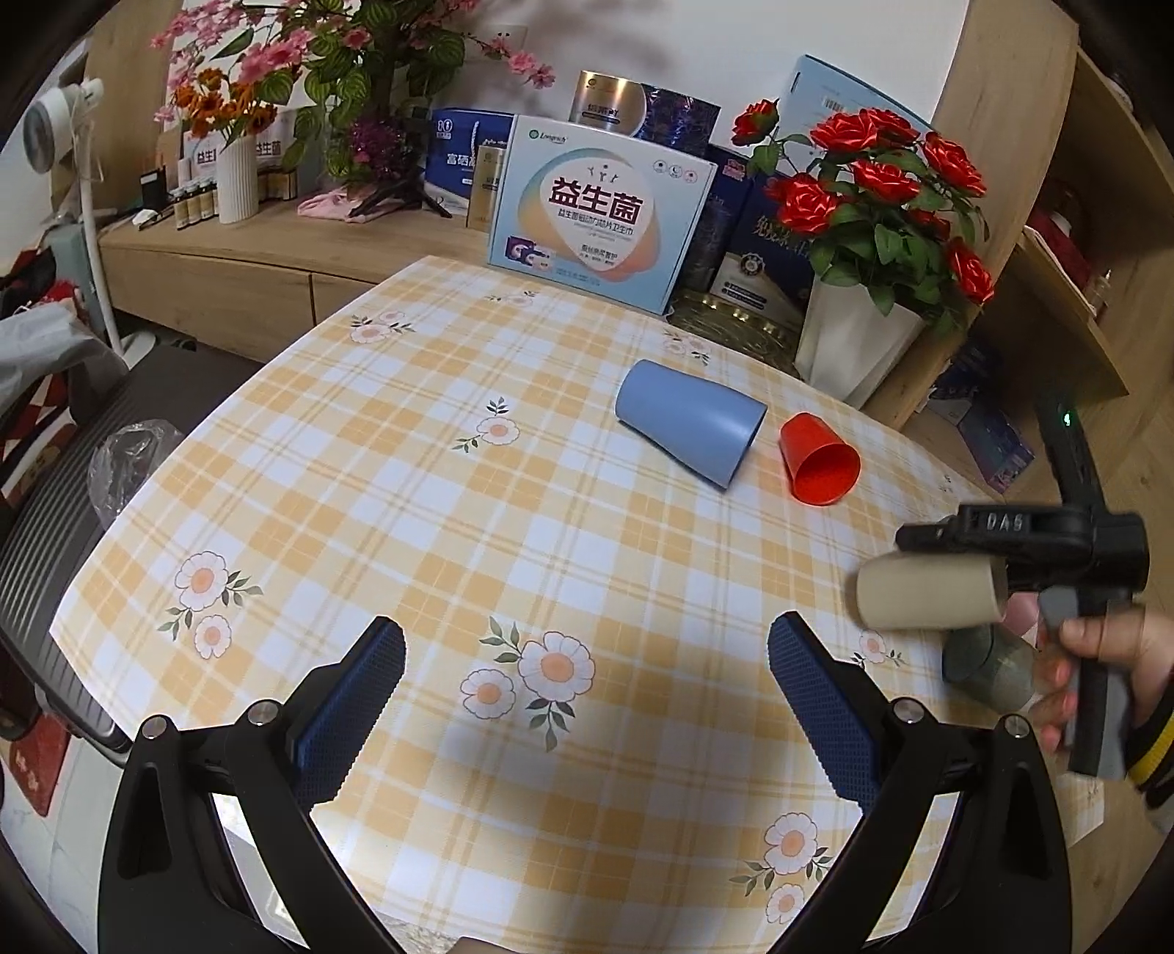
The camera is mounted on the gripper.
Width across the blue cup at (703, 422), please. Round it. 6 centimeters
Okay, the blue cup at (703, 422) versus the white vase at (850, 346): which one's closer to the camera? The blue cup
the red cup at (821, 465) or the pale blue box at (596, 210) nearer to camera The red cup
